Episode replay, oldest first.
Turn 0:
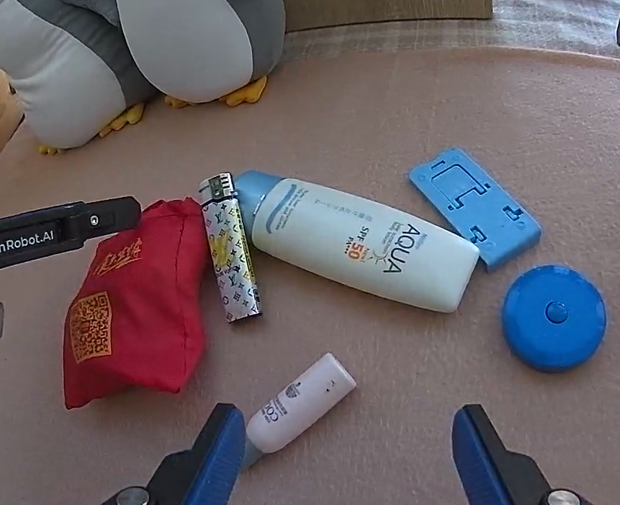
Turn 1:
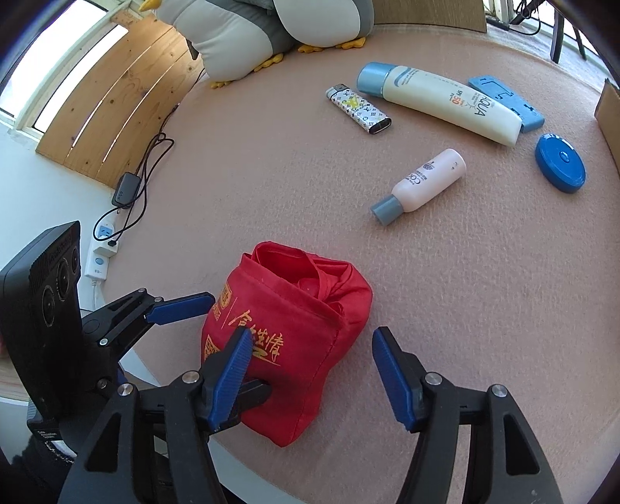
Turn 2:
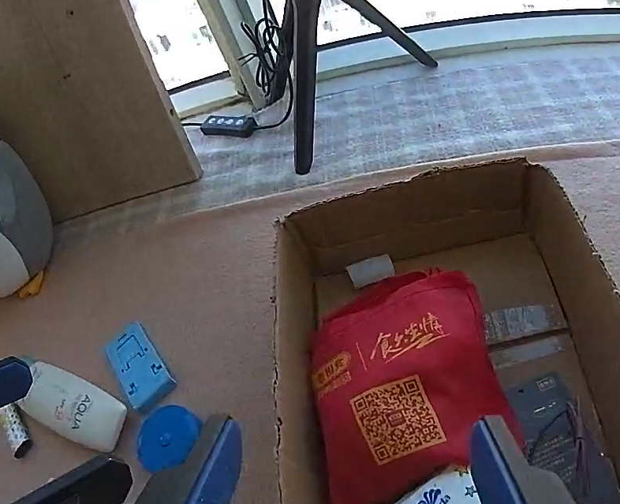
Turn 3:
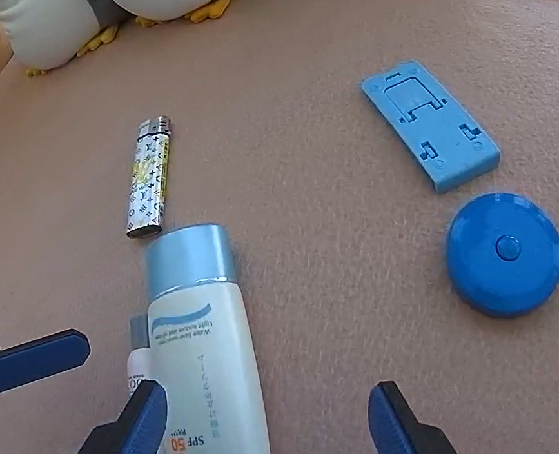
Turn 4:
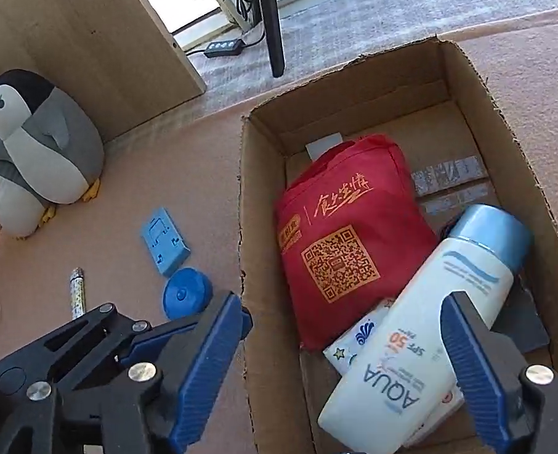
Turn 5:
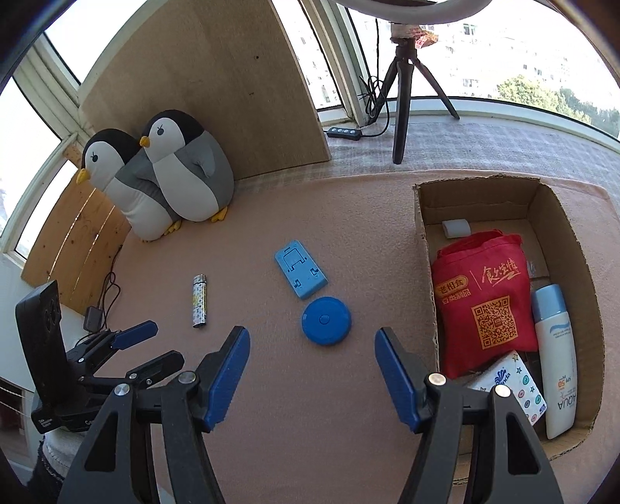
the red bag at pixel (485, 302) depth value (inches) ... 5.8
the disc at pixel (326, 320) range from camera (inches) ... 9.1
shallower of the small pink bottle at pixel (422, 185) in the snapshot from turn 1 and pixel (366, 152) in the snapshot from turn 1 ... small pink bottle at pixel (422, 185) in the snapshot from turn 1
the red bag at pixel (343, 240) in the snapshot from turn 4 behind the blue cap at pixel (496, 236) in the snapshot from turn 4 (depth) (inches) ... 1.8
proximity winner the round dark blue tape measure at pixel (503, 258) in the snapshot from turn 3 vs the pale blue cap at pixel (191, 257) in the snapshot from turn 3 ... round dark blue tape measure
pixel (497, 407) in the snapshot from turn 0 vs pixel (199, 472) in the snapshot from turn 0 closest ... pixel (199, 472) in the snapshot from turn 0
